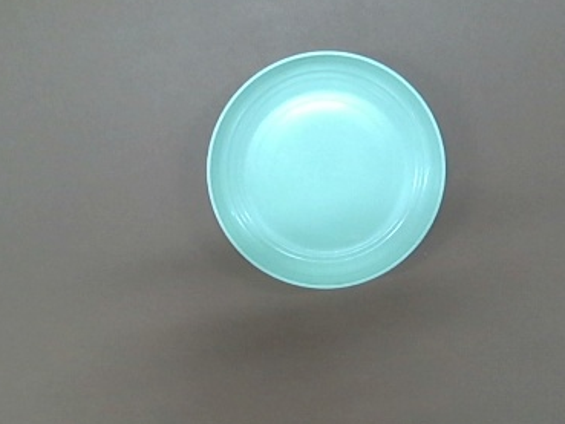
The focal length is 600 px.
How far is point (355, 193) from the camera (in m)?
0.516
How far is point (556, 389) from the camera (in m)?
0.552
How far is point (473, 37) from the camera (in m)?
0.493
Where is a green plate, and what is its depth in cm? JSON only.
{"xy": [325, 153], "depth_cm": 51.1}
